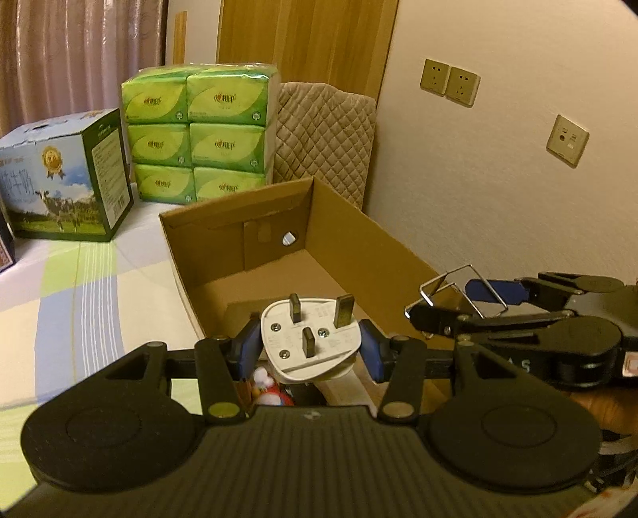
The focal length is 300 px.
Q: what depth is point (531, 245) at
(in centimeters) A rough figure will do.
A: The depth is 57 centimeters.
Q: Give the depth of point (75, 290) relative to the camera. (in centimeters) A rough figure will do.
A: I'd say 34 centimeters.
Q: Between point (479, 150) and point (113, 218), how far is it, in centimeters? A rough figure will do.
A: About 80 centimeters apart.
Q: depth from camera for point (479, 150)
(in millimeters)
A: 614 millimeters or so.
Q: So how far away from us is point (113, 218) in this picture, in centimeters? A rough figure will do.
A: Close to 43 centimeters.
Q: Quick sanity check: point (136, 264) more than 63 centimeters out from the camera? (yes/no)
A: No
